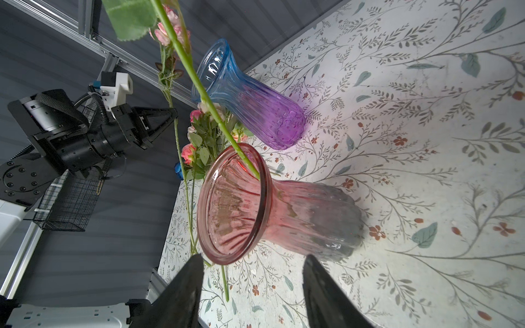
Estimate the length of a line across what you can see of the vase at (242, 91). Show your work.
Actual size ≈ 22.7 cm
Edge pixels: (204, 57), (297, 140)
Size in the image = √((297 - 204)² + (140 - 57)²) = 125 px
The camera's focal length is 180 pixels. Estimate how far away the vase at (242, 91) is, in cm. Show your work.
Distance = focal length · actual size / size in the image = 180 · 22.7 / 125 = 32.7 cm
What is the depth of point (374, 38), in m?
0.34
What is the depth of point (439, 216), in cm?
21.5
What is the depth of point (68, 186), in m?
0.60
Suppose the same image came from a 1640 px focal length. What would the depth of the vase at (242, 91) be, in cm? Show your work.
Distance = focal length · actual size / size in the image = 1640 · 22.7 / 125 = 297.8 cm
